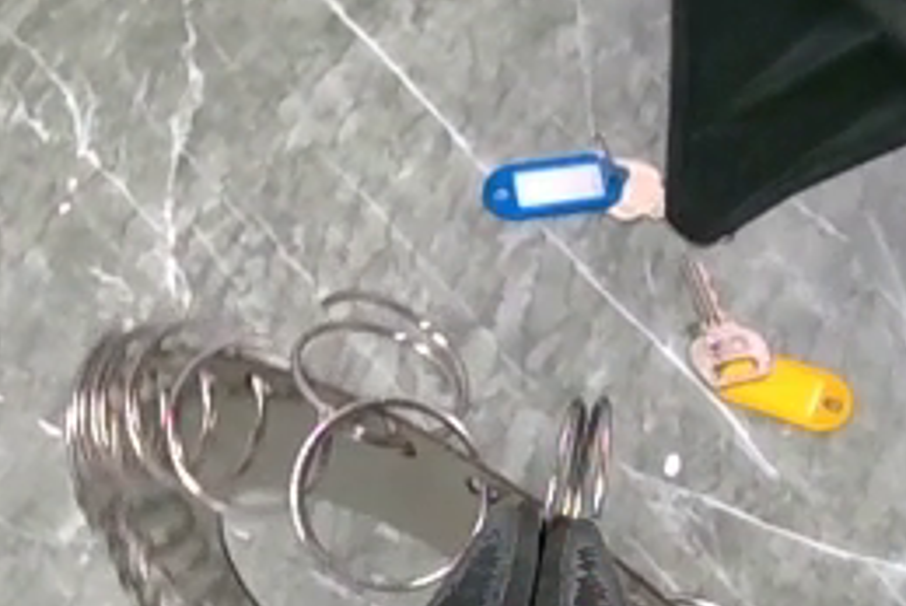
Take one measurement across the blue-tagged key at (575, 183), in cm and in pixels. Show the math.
Actual span ≈ 5.0 cm
Opposite edges: (483, 193), (626, 179)
Span in the image = √((626 - 483)² + (193 - 179)²) = 144 px
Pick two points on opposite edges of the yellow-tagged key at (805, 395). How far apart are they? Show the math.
Actual span ≈ 3.3 cm
Opposite edges: (752, 378), (851, 411)
Span in the image = √((851 - 752)² + (411 - 378)²) = 104 px
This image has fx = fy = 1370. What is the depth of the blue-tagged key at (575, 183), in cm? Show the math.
Depth = focal length × actual span / span in the image = 1370 × 5.0 / 144 = 47.6 cm
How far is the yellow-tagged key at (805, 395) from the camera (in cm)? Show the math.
Depth = focal length × actual span / span in the image = 1370 × 3.3 / 104 = 43.5 cm
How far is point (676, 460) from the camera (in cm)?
43.2
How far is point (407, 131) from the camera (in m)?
0.49
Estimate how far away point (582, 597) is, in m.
0.12
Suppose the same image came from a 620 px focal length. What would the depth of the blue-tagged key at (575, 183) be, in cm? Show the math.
Depth = focal length × actual span / span in the image = 620 × 5.0 / 144 = 21.5 cm
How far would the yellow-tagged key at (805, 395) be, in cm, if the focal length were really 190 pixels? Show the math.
Depth = focal length × actual span / span in the image = 190 × 3.3 / 104 = 6.0 cm
